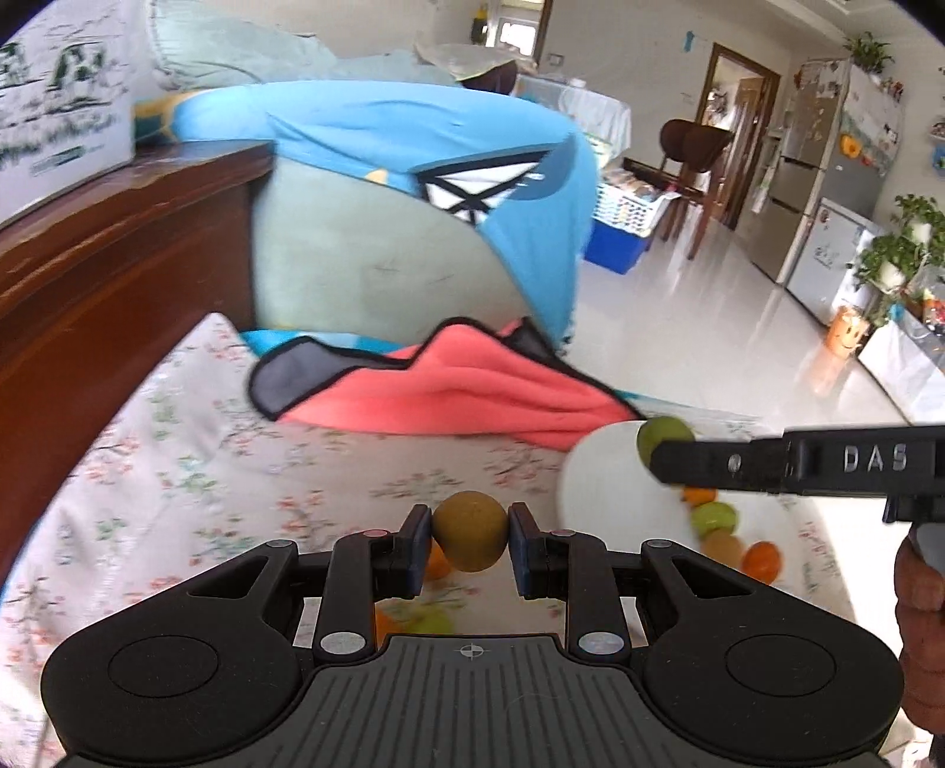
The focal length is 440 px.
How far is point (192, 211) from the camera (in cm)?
25.8
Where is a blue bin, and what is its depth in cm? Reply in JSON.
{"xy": [615, 249], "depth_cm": 162.3}
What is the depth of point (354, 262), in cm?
38.2
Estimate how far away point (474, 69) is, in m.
1.46
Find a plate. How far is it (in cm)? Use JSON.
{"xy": [612, 500], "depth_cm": 28.9}
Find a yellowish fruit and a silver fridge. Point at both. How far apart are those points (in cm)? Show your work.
Yellowish fruit: pixel (471, 523), depth ≈ 14.6 cm
Silver fridge: pixel (821, 281), depth ≈ 194.4 cm
Difference across the image ≈ 222.2 cm
Depth difference = 194.4 − 14.6 = 179.8 cm
Total distance = √(difference across the image² + depth difference²) = √(222.2² + 179.8²) = 285.8 cm
